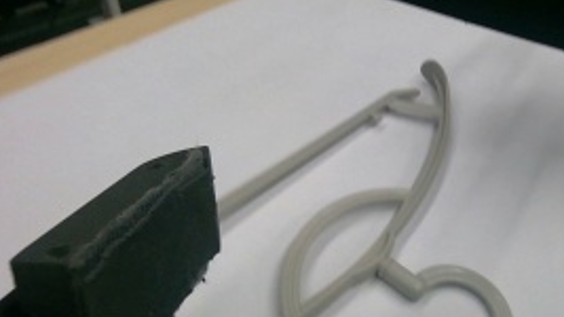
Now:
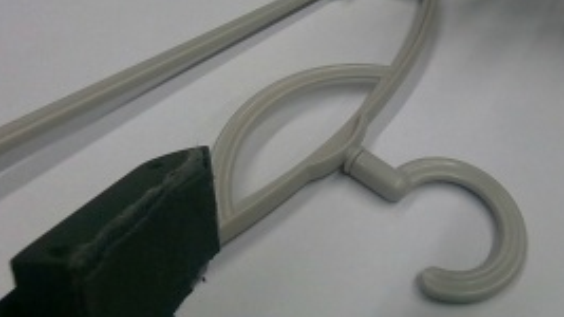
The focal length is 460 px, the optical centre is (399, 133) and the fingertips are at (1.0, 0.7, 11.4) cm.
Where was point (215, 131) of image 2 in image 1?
[283, 246]
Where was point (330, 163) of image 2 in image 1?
[368, 270]
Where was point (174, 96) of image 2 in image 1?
[252, 217]
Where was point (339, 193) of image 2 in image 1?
[374, 294]
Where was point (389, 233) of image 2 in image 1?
out of view
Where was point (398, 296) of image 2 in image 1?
out of view
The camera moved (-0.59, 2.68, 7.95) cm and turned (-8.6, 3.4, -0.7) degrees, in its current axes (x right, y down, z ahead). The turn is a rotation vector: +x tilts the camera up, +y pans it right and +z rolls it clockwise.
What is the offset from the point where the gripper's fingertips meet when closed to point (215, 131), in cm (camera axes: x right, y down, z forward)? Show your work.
Match in image 1: (283, 246)
Lens distortion: small
Corrected for the turn = (283, 246) rotated by (8.6, -3.4, 0.7) degrees = (256, 175)
Disparity in y = 175 − 131 = 44 px
Pixels from centre = 175 − 133 = 42 px
Depth = (focal length × move down − pixels from centre × move ahead) ÷ disparity = (460 × 2.68 − 42 × 7.95) ÷ 44 = (1232.8 − 333.9) ÷ 44 = 898.9 ÷ 44 = 20.4 cm
Right of the camera = (x − centre x) × depth ÷ focal length = (215 − 399) × 20.4 ÷ 460 = -8.2 cm
Down from the camera = (y − centre y) × depth ÷ focal length = (131 − 133) × 20.4 ÷ 460 = -0.1 cm
Offset = (right, down, depth) − fingertips = (-8.2, -0.1, 20.4) − (1.0, 0.7, 11.4) = (-9.2, -0.8, 9.0) cm
Between the fingers? no
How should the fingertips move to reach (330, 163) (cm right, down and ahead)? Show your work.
Match in image 1: (368, 270)
Lens distortion: small
Corrected for the turn = (368, 270) rotated by (8.6, -3.4, 0.7) degrees = (341, 198)
Disparity in y = 198 − 163 = 35 px
Pixels from centre = 198 − 133 = 65 px
Depth = (focal length × move down − pixels from centre × move ahead) ÷ disparity = (460 × 2.68 − 65 × 7.95) ÷ 35 = (1232.8 − 516.75) ÷ 35 = 716.05 ÷ 35 = 20.5 cm
Right of the camera = (x − centre x) × depth ÷ focal length = (330 − 399) × 20.5 ÷ 460 = -3.1 cm
Down from the camera = (y − centre y) × depth ÷ focal length = (163 − 133) × 20.5 ÷ 460 = 1.3 cm
Offset = (right, down, depth) − fingertips = (-3.1, 1.3, 20.5) − (1.0, 0.7, 11.4) = (-4.1, 0.6, 9.1) cm
Between the fingers? no
